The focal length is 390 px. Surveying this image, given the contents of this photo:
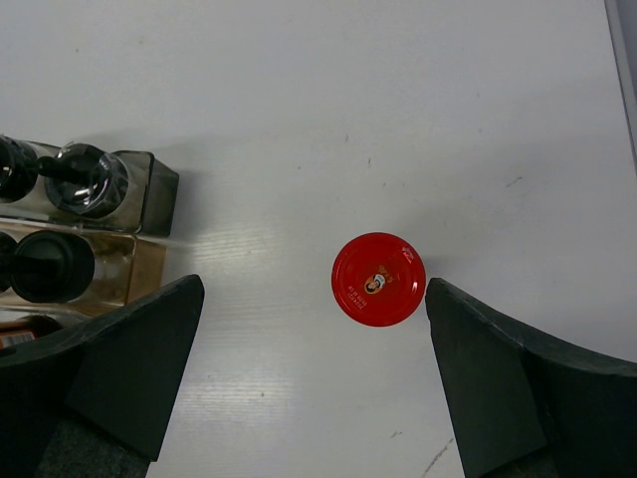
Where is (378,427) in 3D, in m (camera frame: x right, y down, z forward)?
(0.052, 0.190, 0.388)

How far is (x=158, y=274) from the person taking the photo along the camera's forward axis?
418 millimetres

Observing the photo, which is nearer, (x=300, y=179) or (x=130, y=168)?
(x=130, y=168)

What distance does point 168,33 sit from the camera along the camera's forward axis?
0.46m

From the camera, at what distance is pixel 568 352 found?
0.256 ft

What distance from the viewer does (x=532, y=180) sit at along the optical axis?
1.318 ft

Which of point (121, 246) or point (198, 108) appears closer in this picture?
point (121, 246)

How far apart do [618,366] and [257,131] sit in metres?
0.42

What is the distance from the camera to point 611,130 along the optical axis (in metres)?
0.40

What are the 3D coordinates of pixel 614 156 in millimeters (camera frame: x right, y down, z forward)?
(295, -82, 396)

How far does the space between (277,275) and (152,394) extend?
0.30 m

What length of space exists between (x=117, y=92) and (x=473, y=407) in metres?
0.51

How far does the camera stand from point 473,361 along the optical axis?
0.324 ft

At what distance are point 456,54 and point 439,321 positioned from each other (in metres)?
0.39

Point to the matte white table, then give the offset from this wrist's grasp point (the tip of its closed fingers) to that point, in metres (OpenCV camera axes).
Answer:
[300, 80], offset (-0.025, -0.195, 0.290)

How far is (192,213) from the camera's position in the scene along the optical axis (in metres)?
0.43

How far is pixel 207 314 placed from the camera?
41.9 centimetres

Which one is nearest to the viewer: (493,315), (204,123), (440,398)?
(493,315)
